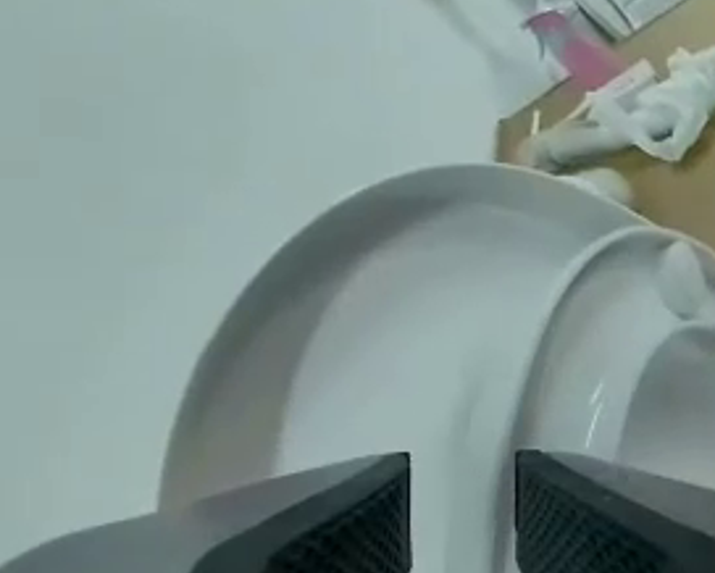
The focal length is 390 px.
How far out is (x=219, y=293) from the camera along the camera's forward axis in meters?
0.482

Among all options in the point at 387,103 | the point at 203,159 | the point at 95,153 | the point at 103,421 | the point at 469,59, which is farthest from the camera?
the point at 469,59

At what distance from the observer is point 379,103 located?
0.715 metres

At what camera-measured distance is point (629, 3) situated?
105.2 cm

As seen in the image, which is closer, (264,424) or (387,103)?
(264,424)

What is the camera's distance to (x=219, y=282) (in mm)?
485

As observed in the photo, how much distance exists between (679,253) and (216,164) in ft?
1.743

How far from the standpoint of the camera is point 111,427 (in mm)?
383

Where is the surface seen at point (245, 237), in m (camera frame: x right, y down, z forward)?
(-0.145, -0.061, 0.517)

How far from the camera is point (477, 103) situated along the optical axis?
2.893ft

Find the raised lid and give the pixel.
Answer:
(356, 303)

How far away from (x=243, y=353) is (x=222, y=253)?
0.342 metres

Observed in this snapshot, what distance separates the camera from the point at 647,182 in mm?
423

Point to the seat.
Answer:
(598, 382)

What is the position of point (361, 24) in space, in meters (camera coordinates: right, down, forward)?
(-0.014, -0.562, 0.766)

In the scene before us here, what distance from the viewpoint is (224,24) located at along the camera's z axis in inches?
23.40

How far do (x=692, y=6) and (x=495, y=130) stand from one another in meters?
0.521

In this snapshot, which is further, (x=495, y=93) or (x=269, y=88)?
(x=495, y=93)

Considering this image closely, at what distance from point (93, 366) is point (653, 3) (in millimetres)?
1887
